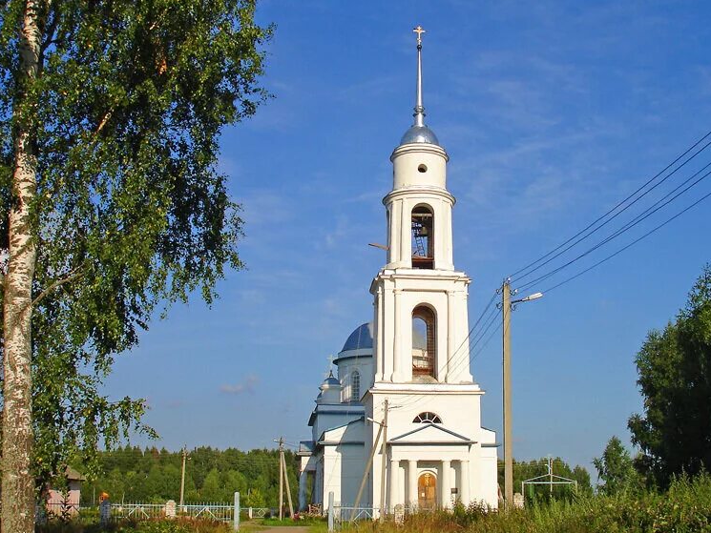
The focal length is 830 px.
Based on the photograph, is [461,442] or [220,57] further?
[461,442]

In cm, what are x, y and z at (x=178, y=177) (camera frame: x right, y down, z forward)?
(-261, -131, 1246)

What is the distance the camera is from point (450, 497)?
123 feet

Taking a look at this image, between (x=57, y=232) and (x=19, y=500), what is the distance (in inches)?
134

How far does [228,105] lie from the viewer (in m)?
12.3

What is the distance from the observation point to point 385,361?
39.4 m

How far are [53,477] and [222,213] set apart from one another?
4493 millimetres

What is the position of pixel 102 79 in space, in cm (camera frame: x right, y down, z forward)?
(-329, -244, 1103)

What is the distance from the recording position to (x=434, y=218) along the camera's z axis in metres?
39.6

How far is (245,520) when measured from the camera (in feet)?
147

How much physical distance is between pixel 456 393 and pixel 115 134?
28.7 metres

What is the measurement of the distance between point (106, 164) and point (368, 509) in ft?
90.5

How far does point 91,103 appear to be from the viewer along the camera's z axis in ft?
37.2

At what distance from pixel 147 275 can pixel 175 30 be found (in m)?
3.34

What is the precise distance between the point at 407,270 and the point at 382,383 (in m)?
5.39

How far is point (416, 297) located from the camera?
39.1m

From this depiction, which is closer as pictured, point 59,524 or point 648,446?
point 59,524

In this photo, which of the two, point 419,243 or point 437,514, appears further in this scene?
point 419,243

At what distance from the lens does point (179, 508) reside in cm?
3429

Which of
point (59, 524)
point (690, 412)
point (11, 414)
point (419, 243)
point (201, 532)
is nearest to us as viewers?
point (11, 414)

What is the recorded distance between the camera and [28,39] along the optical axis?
11257mm

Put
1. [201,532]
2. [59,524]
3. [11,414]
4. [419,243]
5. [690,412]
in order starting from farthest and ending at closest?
[419,243] > [690,412] > [201,532] > [59,524] > [11,414]

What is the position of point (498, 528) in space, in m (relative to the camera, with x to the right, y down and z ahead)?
(2.43, 4.45, 14.02)
